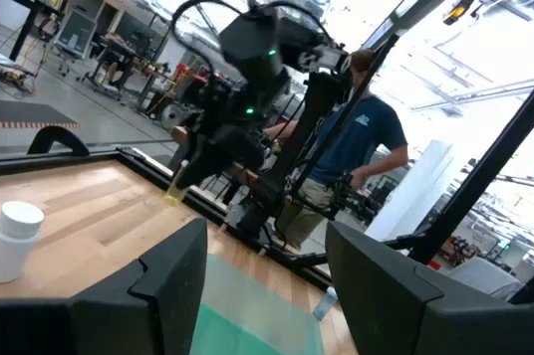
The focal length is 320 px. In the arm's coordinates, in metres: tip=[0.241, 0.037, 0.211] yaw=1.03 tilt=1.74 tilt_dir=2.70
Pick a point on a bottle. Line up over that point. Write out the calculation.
Bottle: pixel (11, 239)
Going straight down, the gripper lands: below the image
Gap right in the image ≈ -0.161 m
Gap up in the image ≈ 0.179 m
Image right, in the arm's axes = (cos(yaw), sin(yaw)) = (cos(1.03), sin(1.03)) = (0.515, 0.857)
Image up, in the arm's axes = (-sin(yaw), cos(yaw)) = (-0.857, 0.515)
Move = gap right · image right + gap up · image up = -0.161 · (0.515, 0.857) + 0.179 · (-0.857, 0.515) = (-0.236, -0.046) m
Goal = tip + move = (0.241, 0.037) + (-0.236, -0.046) = (0.005, -0.009) m
Distance to move = √((-0.236)² + (-0.046)²) = 0.240 m
Already lined up (within 0.02 m)? 0.240 ≥ 0.02, so no
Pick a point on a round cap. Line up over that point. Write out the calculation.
Round cap: pixel (19, 219)
Going straight down, the gripper lands: below the image
Gap right in the image ≈ -0.163 m
Gap up in the image ≈ 0.180 m
Image right, in the arm's axes = (cos(yaw), sin(yaw)) = (cos(1.03), sin(1.03)) = (0.515, 0.857)
Image up, in the arm's axes = (-sin(yaw), cos(yaw)) = (-0.857, 0.515)
Move = gap right · image right + gap up · image up = -0.163 · (0.515, 0.857) + 0.180 · (-0.857, 0.515) = (-0.238, -0.047) m
Goal = tip + move = (0.241, 0.037) + (-0.238, -0.047) = (0.003, -0.010) m
Distance to move = √((-0.238)² + (-0.047)²) = 0.243 m
Already lined up (within 0.02 m)? 0.243 ≥ 0.02, so no
